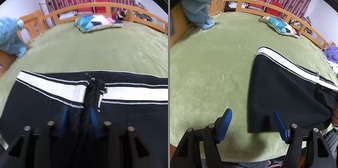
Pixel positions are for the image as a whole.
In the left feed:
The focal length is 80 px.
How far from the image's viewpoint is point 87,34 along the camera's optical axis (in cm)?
42.4

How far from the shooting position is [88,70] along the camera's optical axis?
0.223m

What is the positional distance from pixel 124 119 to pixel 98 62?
177 mm

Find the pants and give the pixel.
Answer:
(38, 109)

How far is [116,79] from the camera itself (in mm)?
165

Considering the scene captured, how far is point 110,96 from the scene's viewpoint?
147mm

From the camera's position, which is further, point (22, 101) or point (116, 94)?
point (22, 101)

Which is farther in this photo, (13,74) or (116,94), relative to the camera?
(13,74)

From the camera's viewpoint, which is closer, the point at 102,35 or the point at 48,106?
the point at 48,106

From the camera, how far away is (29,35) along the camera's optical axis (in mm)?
652

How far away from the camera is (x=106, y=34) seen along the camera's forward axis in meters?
0.391

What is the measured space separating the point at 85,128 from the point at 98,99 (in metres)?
0.056

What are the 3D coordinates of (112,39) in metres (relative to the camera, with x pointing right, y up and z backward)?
(0.145, 0.225, -0.340)

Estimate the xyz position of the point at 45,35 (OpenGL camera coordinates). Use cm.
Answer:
(-40.1, 53.2, -67.9)

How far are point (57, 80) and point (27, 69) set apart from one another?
0.809ft

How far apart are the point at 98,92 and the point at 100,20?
0.536 m

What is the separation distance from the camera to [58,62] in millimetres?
274

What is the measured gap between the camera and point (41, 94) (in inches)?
6.86
